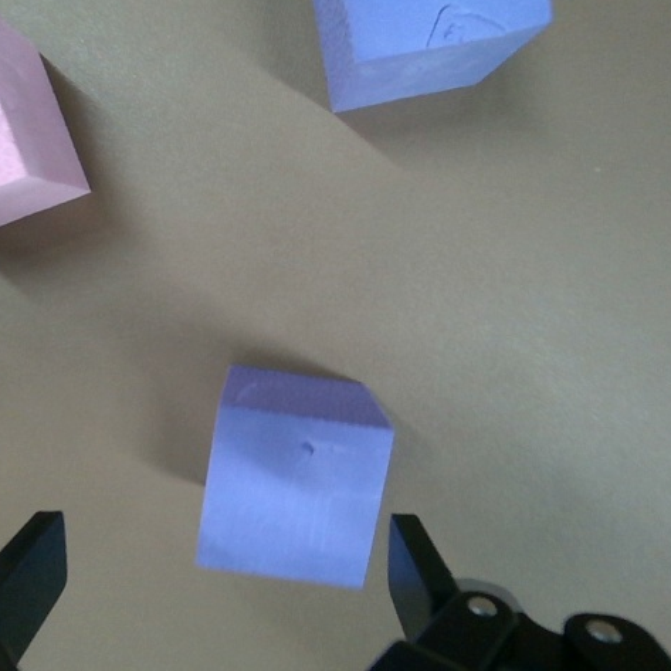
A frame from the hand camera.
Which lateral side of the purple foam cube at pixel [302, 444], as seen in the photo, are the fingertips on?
Left
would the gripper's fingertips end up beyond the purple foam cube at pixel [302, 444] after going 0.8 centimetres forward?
No
